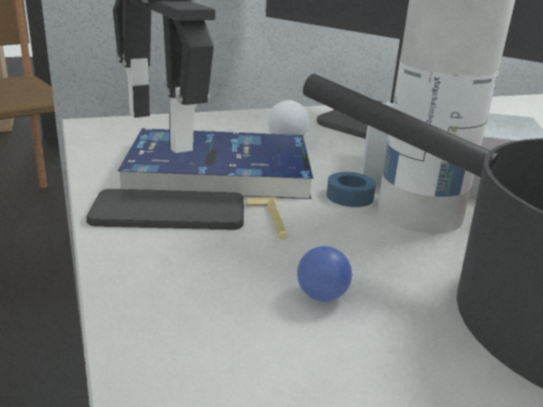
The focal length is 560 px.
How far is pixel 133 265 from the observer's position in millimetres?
464

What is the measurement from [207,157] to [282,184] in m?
0.096

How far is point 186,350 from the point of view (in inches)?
14.73

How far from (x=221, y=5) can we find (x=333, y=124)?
30.8cm

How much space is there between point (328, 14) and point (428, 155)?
1.399ft

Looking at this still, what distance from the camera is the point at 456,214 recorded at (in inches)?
21.40

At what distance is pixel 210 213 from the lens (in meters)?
0.540

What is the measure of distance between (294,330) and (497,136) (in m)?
0.341

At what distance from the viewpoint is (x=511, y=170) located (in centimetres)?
45.9

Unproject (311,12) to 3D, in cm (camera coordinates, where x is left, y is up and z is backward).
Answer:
(-6.3, 30.1, -87.3)

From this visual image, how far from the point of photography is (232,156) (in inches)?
24.94

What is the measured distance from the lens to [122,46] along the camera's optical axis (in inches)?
15.44

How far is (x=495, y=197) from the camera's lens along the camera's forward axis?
1.208 ft

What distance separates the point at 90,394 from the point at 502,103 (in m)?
0.907

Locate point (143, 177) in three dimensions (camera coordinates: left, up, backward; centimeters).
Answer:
(13.5, 2.7, -58.5)

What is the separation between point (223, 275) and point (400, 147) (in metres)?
0.209

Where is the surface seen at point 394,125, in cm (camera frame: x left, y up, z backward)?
(-10.0, 6.4, -45.4)

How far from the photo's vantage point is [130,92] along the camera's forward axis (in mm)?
396
